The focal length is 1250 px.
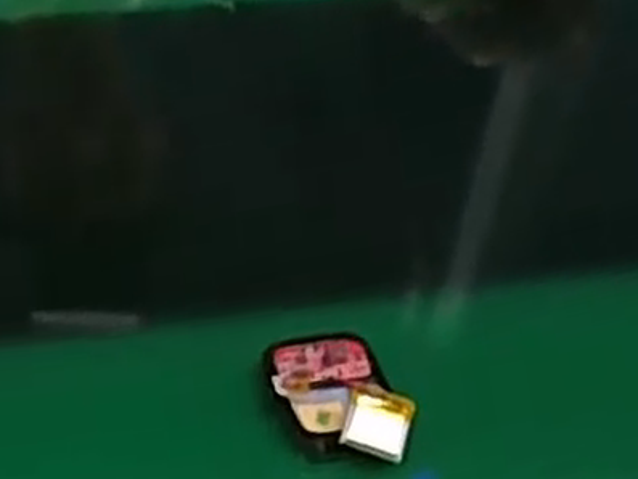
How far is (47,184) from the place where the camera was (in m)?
1.112

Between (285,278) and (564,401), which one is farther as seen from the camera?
(285,278)

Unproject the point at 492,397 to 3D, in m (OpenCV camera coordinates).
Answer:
(0.128, 0.118, 0.963)

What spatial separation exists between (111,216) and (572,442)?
44.5cm

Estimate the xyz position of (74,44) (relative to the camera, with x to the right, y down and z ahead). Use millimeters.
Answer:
(-217, -174, 1098)

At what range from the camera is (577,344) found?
902 mm

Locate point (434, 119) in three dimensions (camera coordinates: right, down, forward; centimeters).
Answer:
(9.7, -10.2, 109.5)

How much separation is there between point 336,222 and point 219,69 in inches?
6.76

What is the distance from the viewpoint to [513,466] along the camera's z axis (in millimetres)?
973

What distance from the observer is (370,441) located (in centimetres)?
39.1

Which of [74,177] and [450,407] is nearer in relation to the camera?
[450,407]

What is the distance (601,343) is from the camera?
0.892 metres

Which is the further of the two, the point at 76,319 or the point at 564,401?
the point at 76,319

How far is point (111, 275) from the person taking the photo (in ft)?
3.691

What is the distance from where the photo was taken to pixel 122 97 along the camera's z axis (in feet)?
3.651

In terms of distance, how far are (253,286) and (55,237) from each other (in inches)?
7.27

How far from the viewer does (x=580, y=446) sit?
3.065 ft

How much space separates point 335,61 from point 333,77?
0.046 feet

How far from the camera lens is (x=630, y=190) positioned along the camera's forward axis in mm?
1110

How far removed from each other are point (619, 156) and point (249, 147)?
0.314m
